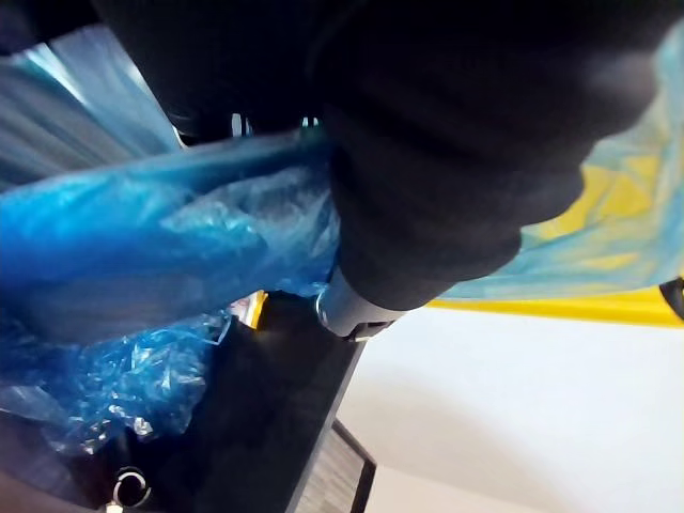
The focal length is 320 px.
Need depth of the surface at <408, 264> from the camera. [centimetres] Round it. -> The depth is 8 centimetres.
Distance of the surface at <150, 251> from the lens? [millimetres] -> Estimated at 105 millimetres.
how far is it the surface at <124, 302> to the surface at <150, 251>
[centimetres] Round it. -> Approximately 3 centimetres.
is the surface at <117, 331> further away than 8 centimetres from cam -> Yes
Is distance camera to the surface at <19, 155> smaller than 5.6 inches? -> No
